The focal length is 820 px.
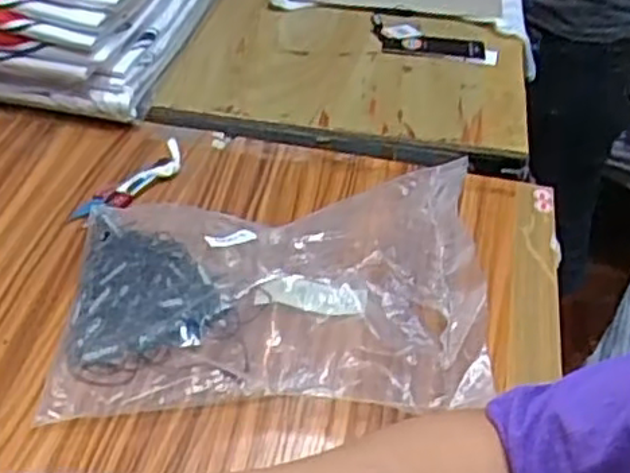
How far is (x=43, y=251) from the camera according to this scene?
61.2cm

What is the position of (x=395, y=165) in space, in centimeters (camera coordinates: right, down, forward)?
(7.0, -6.3, 72.3)

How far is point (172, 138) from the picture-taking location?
730 millimetres

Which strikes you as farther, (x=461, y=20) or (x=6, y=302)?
(x=461, y=20)

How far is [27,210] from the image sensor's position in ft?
2.146

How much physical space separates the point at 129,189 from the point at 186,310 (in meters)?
0.162

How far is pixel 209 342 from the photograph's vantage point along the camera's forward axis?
0.539 meters

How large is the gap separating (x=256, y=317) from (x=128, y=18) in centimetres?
34.4

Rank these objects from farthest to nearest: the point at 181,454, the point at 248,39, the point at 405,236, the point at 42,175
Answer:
the point at 248,39, the point at 42,175, the point at 405,236, the point at 181,454

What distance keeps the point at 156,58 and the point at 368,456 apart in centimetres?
56.1

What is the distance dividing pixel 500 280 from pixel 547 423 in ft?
0.909

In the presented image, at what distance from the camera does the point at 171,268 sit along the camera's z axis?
57.5cm

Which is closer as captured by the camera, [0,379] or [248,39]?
[0,379]

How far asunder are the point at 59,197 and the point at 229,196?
0.448 ft

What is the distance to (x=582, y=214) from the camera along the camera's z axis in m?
1.307

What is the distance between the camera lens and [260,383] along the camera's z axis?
0.518m

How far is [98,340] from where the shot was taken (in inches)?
20.84

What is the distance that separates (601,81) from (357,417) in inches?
32.32

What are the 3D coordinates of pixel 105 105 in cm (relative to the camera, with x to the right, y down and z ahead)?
(-18.7, -11.7, 73.3)

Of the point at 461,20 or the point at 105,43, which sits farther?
the point at 461,20

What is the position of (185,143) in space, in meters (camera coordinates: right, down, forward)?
(-0.116, -0.082, 0.729)

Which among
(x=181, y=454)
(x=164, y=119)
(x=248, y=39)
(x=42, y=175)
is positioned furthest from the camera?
(x=248, y=39)

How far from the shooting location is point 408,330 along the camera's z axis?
0.507 metres
